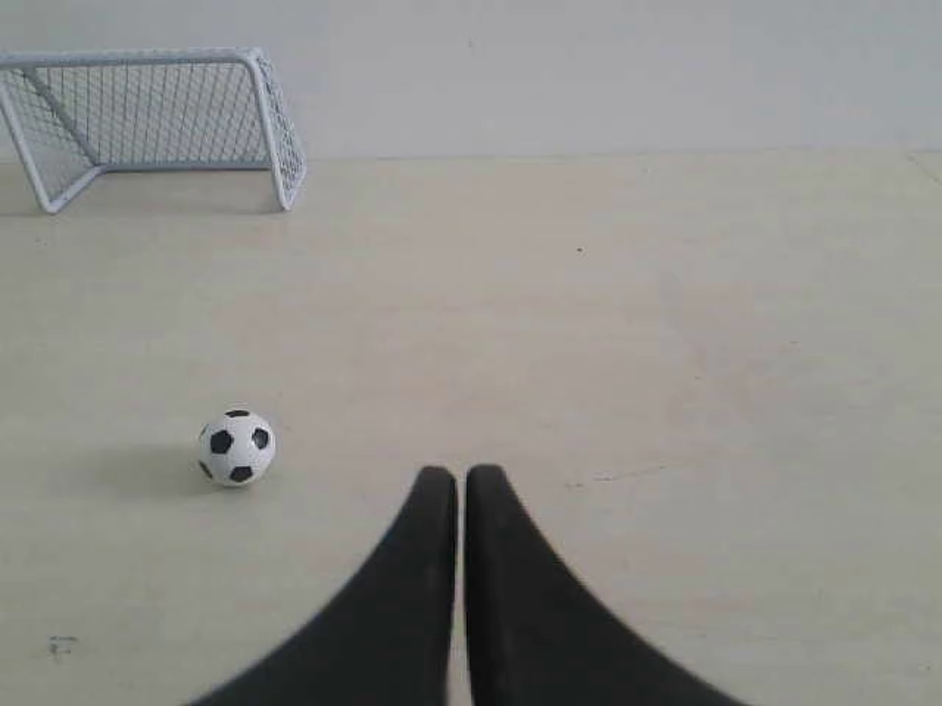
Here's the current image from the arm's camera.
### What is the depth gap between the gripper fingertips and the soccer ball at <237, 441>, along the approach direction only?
That'd be 7.7 inches.

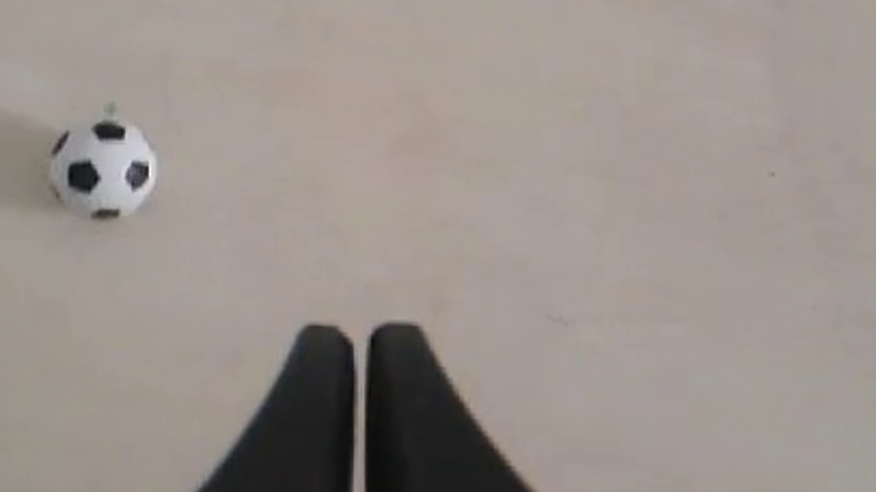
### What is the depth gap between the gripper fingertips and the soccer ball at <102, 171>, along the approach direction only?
That'd be 8.7 inches.

